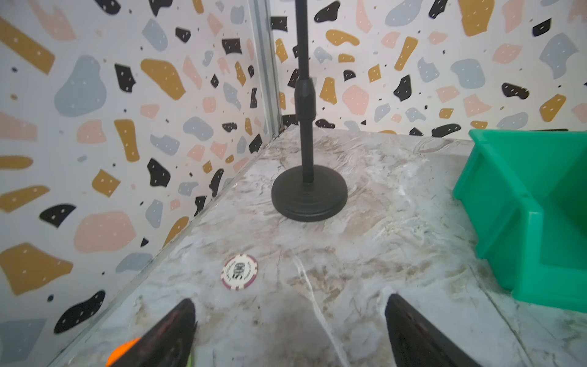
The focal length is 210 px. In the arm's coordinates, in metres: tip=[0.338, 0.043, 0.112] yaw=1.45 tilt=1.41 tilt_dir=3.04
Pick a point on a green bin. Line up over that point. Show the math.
Green bin: at (520, 189)
Spot straight below the gripper: below the image
Offset right in the image ≈ 0.204 m
Offset up in the image ≈ 0.101 m
Image right, in the arm's axes = (cos(yaw), sin(yaw)) = (cos(1.45), sin(1.45)) = (0.121, 0.993)
Image up, in the arm's axes = (-sin(yaw), cos(yaw)) = (-0.993, 0.121)
Move = offset right × image right + offset up × image up = 0.204 × (0.121, 0.993) + 0.101 × (-0.993, 0.121) = (-0.076, 0.215) m
New position = tip + move = (0.338, 0.043) + (-0.076, 0.215) = (0.262, 0.258) m
Length of the move = √((-0.076)² + 0.215²) = 0.228 m
Lined up before the move (within 0.02 m)? 0.228 ≥ 0.02, so no
